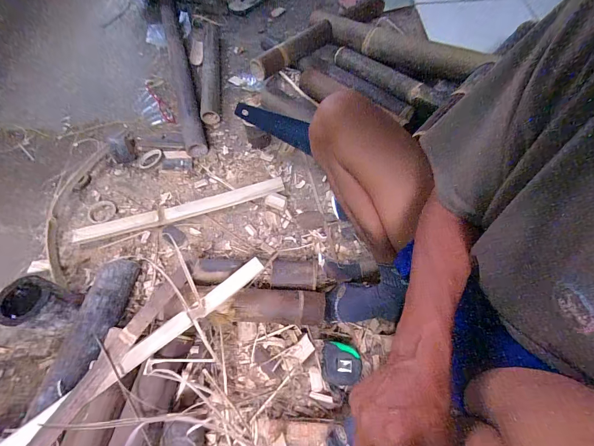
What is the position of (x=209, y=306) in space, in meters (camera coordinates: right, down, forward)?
(-0.170, 0.163, 0.564)

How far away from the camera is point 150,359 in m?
0.521

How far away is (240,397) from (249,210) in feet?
1.425

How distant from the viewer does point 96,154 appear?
0.876 m

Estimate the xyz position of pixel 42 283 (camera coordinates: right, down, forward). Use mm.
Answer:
(-492, 116, 556)

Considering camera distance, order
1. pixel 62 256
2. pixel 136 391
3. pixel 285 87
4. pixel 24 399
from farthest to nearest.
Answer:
pixel 285 87, pixel 62 256, pixel 24 399, pixel 136 391

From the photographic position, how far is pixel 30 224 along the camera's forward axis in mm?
782

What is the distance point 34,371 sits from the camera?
0.623 meters

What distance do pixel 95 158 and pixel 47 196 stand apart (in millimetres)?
164

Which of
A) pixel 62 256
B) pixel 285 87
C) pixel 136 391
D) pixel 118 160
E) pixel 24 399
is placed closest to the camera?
pixel 136 391

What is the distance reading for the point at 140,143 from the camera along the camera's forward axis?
0.878m

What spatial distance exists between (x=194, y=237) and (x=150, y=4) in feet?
3.760

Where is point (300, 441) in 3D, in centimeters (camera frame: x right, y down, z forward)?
(0.6, 38.8, 51.2)

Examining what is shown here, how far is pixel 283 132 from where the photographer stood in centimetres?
78.2

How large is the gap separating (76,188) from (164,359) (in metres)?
0.590

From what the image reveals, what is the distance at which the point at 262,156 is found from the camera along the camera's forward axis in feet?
2.823

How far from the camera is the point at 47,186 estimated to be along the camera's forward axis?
833 mm

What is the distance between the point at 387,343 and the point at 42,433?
2.121 feet

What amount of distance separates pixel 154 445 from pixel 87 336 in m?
0.245

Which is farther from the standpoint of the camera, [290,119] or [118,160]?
[118,160]

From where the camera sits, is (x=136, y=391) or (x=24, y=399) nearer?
(x=136, y=391)

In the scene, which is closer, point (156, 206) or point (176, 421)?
point (176, 421)

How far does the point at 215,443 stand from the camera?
0.543 meters
